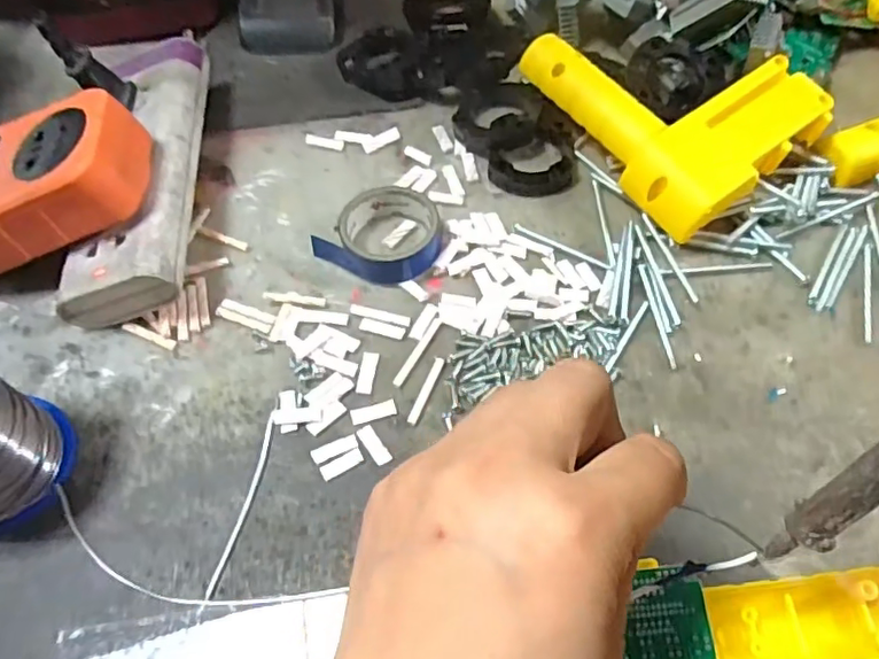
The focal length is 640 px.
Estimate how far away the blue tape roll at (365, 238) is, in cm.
34.1
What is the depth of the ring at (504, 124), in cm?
38.1
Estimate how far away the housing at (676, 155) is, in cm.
36.9
